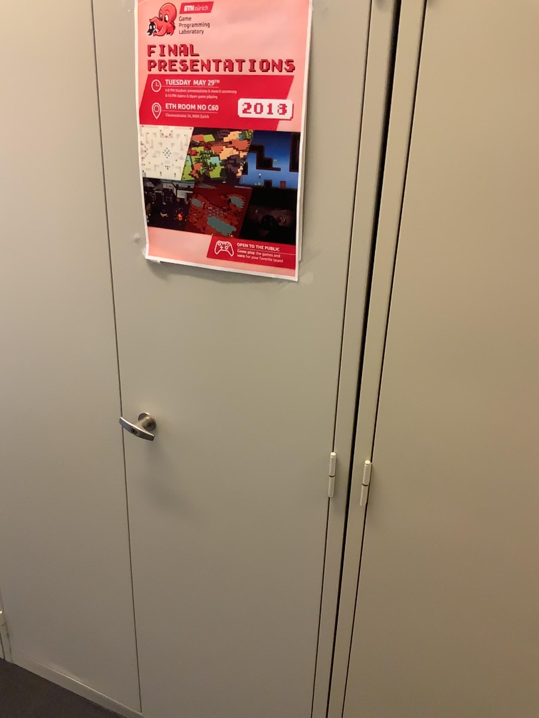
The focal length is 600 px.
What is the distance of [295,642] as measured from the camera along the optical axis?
1259 mm

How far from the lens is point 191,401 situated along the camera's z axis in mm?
1168

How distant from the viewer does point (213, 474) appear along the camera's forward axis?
1205 millimetres

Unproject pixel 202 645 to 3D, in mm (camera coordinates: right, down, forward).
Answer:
(-154, 685, 1394)

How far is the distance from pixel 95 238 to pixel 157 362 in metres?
0.26

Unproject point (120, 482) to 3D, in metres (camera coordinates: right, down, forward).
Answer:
(-0.33, 0.29, 1.33)

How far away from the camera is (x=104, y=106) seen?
3.38 ft

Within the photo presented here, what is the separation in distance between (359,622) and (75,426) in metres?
0.73

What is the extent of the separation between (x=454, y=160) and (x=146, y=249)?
0.55 m

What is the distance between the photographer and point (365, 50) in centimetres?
82

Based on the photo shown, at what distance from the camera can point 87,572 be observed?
1497 mm

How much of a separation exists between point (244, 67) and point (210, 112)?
9 centimetres

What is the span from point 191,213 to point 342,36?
0.36 m

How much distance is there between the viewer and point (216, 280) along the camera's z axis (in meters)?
1.05

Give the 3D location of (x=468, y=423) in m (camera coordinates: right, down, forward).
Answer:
(0.31, 0.11, 0.94)

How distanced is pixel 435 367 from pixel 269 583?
1.99 ft

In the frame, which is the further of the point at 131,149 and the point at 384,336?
the point at 131,149

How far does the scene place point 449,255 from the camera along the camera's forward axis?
867 mm

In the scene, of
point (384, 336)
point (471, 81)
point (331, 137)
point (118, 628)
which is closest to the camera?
point (471, 81)

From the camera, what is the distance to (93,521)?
1.42 metres

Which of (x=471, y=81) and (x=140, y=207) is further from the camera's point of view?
(x=140, y=207)

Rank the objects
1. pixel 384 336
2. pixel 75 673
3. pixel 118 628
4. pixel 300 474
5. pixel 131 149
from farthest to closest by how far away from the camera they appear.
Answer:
pixel 75 673 > pixel 118 628 > pixel 300 474 > pixel 131 149 > pixel 384 336

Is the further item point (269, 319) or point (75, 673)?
point (75, 673)
